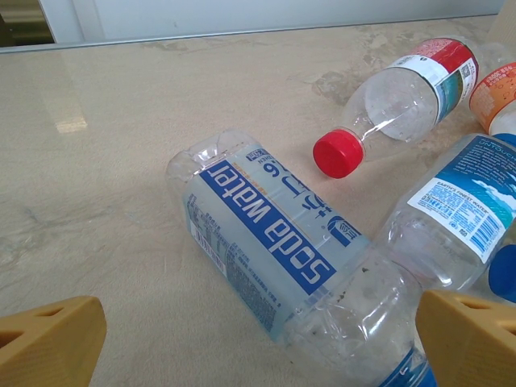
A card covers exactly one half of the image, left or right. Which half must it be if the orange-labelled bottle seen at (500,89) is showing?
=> left
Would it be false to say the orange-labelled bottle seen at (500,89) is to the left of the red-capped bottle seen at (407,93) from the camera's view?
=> yes
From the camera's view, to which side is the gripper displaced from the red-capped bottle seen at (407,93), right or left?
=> left
